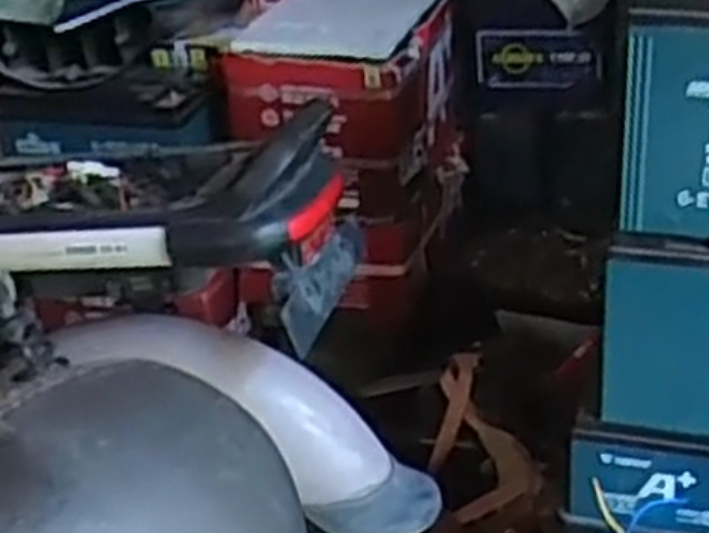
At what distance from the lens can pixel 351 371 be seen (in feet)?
4.328

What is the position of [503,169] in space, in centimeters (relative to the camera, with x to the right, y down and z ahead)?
(18.6, -12.1, 144.5)

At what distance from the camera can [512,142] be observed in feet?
4.794

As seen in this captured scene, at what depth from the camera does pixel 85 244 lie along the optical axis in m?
0.849

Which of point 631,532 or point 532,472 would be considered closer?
point 631,532

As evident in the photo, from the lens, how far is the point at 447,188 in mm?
1428

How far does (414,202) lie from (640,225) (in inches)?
20.82

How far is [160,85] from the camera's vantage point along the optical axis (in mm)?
1303

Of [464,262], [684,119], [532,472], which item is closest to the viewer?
[684,119]

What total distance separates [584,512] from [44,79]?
0.743m

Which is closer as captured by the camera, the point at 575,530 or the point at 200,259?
the point at 200,259

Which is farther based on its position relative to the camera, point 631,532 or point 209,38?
point 209,38

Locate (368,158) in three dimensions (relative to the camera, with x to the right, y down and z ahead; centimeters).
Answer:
(1.6, -11.3, 124.9)

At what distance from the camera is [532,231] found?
1497 mm

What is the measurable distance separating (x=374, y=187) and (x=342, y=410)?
368mm

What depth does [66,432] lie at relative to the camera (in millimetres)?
206

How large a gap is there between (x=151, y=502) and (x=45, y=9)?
1.145m

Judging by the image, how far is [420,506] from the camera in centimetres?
95.7

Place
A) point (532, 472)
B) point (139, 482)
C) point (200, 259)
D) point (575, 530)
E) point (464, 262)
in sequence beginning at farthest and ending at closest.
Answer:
point (464, 262) → point (532, 472) → point (575, 530) → point (200, 259) → point (139, 482)

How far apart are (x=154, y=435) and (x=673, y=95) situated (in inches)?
23.28

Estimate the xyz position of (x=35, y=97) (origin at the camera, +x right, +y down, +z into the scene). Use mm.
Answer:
(-338, -178, 1301)

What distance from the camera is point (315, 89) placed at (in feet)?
4.018

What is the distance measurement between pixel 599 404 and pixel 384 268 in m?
0.452
